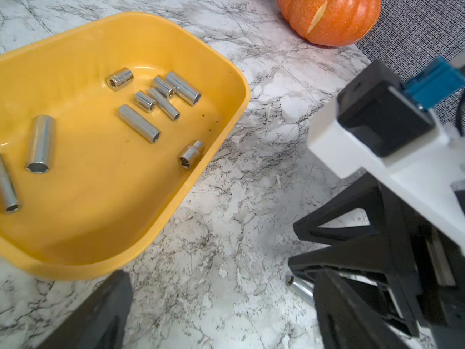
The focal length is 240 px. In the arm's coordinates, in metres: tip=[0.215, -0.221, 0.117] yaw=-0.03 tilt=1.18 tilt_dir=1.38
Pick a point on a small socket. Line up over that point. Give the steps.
Small socket: at (122, 78)
Going straight down, the gripper lands at: (166, 311)
Error right in the picture ≈ -0.078 m
Error up in the picture ≈ 0.194 m
Picture right, in the arm's axes = (cos(yaw), sin(yaw)) = (cos(-0.03), sin(-0.03)) = (1.000, -0.030)
Picture up, in the arm's axes = (-sin(yaw), cos(yaw)) = (0.030, 1.000)
Move = error right × picture right + error up × picture up = -0.078 × (1.000, -0.030) + 0.194 × (0.030, 1.000) = (-0.072, 0.196) m
Target = tip + move = (0.215, -0.221) + (-0.072, 0.196) = (0.143, -0.025) m
Length of the move = √((-0.072)² + 0.196²) = 0.209 m
Lined up to begin with (within 0.02 m)? 0.209 ≥ 0.02, so no
